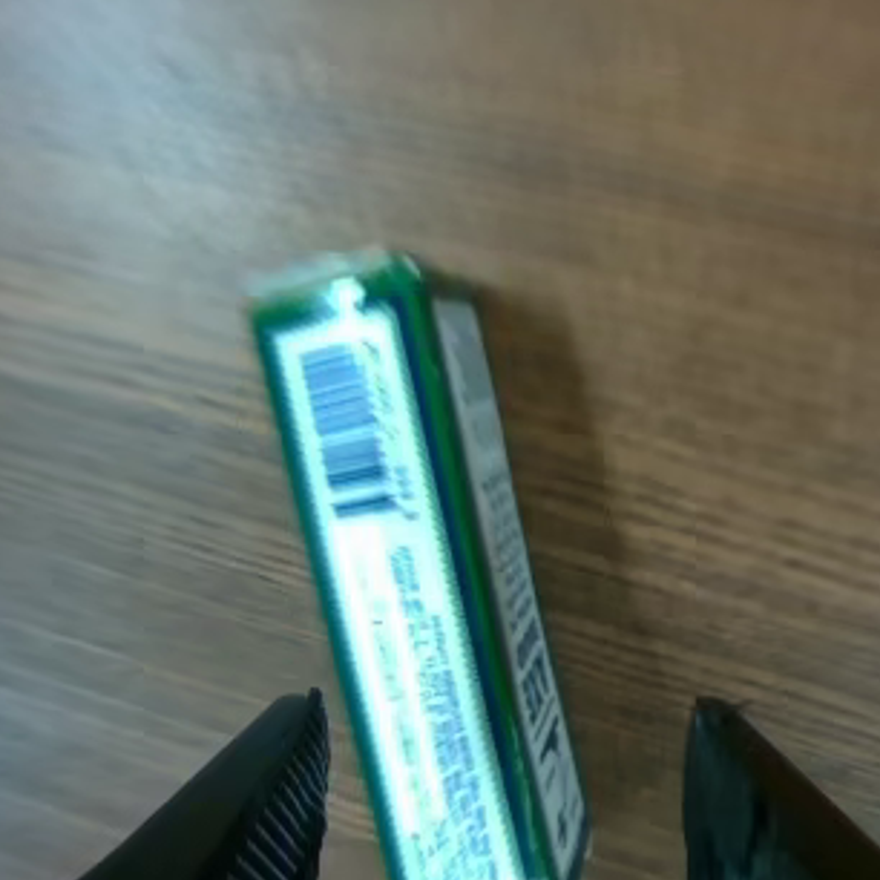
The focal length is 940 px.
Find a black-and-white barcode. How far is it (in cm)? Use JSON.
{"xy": [343, 398], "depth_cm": 12.4}
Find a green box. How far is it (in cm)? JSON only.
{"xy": [369, 326], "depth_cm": 12.2}
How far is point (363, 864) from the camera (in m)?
0.17
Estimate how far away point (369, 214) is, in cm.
15.7
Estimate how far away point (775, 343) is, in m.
0.15
